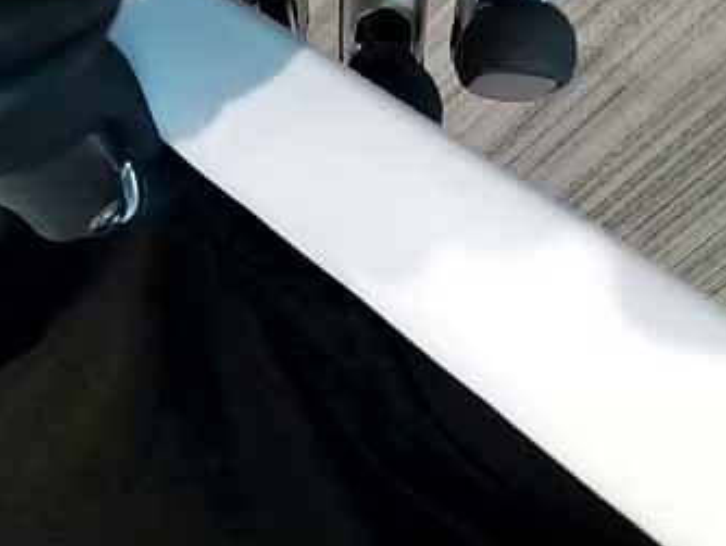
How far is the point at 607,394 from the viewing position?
0.259 ft

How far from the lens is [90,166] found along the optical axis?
0.081 metres

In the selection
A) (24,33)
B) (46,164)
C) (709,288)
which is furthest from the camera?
(709,288)

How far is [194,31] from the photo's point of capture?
3.45 inches

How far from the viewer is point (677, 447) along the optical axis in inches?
3.06

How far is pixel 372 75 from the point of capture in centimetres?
12.6

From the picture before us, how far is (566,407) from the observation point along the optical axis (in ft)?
0.261

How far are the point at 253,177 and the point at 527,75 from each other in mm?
47

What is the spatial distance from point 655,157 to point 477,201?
2.455ft

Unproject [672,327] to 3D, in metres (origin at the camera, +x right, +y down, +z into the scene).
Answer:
(0.033, 0.006, 0.078)

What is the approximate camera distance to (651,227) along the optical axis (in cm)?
75.1

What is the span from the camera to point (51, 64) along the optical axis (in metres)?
0.060

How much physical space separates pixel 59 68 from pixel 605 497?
0.235 ft

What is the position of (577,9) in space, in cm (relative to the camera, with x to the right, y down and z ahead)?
(25.8, -31.9, 82.9)

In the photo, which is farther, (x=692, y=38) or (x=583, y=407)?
(x=692, y=38)

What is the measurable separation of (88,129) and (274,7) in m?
0.068

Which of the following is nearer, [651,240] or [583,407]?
[583,407]

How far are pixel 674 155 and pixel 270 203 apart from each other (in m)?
0.753

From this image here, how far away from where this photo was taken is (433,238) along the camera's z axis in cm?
8.3

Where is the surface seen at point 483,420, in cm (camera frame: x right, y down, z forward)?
(1.9, 2.3, 11.2)

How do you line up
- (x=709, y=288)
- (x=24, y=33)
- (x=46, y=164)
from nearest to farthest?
(x=24, y=33) → (x=46, y=164) → (x=709, y=288)

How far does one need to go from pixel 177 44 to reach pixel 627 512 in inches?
3.04

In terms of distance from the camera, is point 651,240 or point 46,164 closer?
point 46,164
